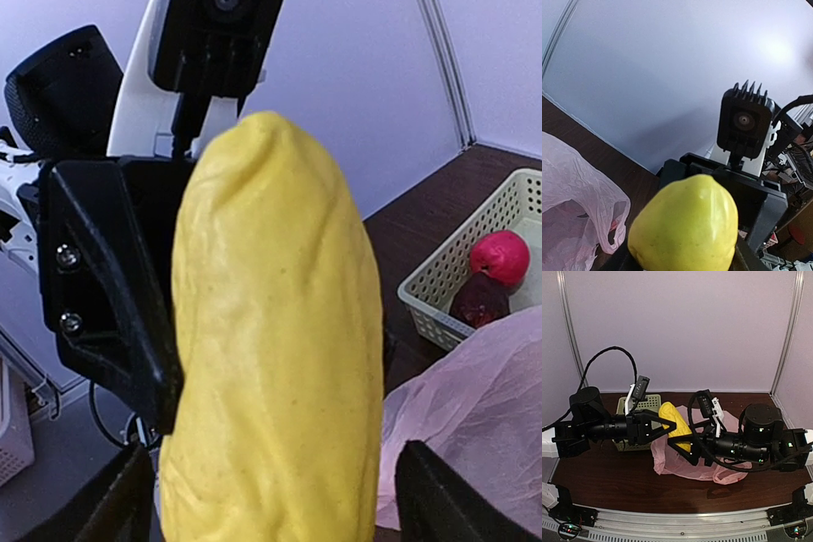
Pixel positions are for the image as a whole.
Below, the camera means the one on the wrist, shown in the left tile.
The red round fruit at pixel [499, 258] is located 45 cm from the end effector's fingertips.
